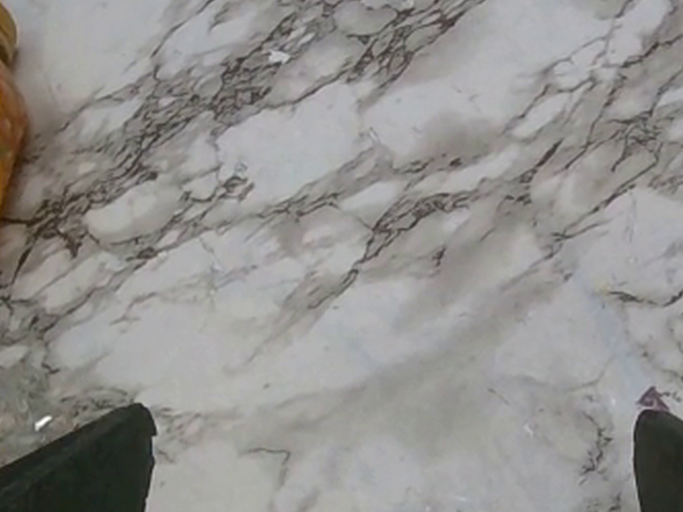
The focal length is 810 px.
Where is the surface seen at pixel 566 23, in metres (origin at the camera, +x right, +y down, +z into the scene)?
(0.084, -0.086, 0.298)

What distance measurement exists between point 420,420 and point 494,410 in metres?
0.024

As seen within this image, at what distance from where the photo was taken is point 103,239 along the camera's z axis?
1.056 ft

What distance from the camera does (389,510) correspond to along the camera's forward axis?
247 mm

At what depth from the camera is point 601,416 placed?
0.238m

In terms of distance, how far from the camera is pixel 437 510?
0.242 m

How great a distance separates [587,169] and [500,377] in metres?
0.078

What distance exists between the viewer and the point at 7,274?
1.079ft

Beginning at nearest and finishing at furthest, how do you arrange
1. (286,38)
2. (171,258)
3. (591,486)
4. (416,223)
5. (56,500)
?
(56,500)
(591,486)
(416,223)
(171,258)
(286,38)

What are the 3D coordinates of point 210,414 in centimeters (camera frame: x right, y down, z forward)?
(-4.4, 5.4, 27.8)

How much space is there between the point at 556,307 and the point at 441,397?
0.156 ft

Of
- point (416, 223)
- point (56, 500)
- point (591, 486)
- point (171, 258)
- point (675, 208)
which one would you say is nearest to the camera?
point (56, 500)

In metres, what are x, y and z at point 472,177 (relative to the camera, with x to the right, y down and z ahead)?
(0.046, -0.027, 0.284)

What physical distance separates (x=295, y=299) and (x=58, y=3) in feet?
0.631

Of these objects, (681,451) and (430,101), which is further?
(430,101)

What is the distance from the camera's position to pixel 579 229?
0.265m

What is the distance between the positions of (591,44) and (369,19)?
8.8 centimetres

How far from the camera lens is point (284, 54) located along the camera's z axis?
0.331m

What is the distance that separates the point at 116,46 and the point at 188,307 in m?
0.130

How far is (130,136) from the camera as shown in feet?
1.110

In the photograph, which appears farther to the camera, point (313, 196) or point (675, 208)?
point (313, 196)

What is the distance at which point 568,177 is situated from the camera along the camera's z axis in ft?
0.897

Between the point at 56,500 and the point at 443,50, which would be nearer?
the point at 56,500
